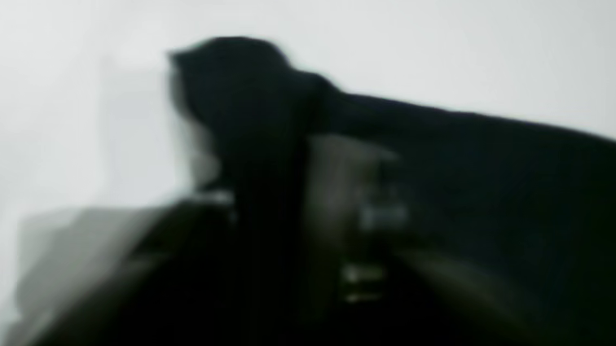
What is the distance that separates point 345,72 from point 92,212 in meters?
0.083

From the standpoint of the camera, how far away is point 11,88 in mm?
122

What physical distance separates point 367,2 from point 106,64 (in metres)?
0.083

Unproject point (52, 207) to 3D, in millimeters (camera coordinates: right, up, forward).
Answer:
(-71, -9, 119)

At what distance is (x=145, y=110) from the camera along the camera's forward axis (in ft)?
0.414

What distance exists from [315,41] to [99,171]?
0.075 m

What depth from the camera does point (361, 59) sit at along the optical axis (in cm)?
13.7

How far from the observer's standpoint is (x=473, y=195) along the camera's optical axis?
0.126 m

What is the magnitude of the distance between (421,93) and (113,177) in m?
0.093

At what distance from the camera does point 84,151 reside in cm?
12.3

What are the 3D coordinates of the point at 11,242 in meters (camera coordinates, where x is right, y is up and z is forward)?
(-0.081, -0.019, 0.115)

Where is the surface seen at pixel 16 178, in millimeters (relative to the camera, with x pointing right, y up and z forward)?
(-81, -2, 118)

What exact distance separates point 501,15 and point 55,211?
15.1 centimetres

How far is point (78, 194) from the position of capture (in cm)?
12.0

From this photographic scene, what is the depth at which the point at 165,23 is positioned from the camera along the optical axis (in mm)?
133

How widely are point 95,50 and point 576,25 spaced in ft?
0.512

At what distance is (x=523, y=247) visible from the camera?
12.8 cm

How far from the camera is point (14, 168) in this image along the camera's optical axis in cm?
11.9
